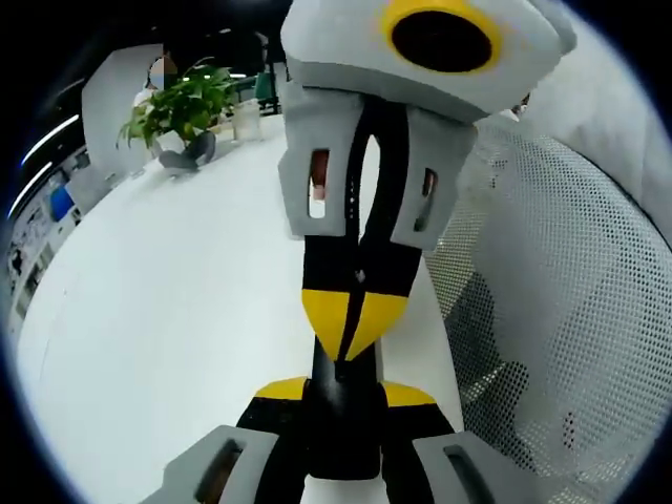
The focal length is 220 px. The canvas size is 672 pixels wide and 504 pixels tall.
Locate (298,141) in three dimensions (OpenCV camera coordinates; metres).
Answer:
(-0.020, -0.052, 0.080)

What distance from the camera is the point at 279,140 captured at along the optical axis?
1.757 ft

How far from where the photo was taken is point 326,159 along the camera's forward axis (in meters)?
0.09

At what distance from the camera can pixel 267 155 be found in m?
0.44

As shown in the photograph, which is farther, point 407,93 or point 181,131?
point 181,131

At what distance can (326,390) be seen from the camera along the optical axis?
0.347 feet

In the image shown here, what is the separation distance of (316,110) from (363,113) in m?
0.02

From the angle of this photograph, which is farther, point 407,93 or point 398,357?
point 398,357

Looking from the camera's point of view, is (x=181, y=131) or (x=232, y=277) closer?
(x=232, y=277)

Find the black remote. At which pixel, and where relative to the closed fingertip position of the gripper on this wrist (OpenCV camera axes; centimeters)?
(342, 404), offset (0.0, 2.0, -2.5)

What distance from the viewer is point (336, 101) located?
0.234ft

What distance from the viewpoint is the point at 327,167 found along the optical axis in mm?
87

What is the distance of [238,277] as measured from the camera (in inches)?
7.69

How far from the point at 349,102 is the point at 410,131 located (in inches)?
1.12

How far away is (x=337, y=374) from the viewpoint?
112 mm

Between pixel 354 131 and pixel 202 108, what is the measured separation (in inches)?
23.81

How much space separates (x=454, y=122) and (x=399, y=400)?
12.7 cm

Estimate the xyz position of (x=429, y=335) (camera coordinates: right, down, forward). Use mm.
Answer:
(63, 52, 157)
